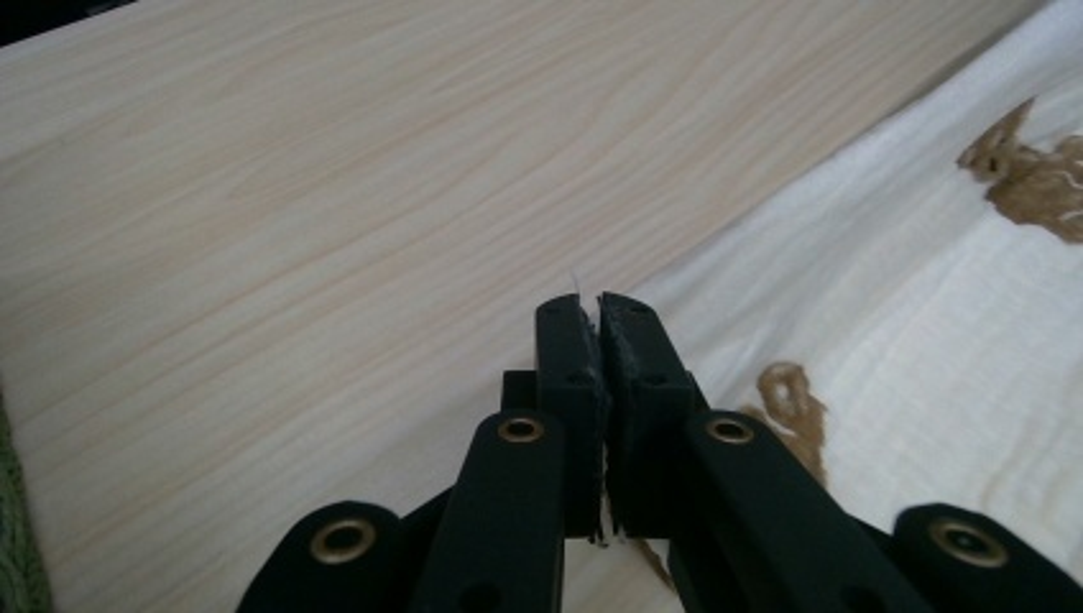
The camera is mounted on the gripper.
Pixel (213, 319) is 0.000 metres above the work surface.
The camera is 0.160 metres above the work surface.
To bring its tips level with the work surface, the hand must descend 0.060 metres.
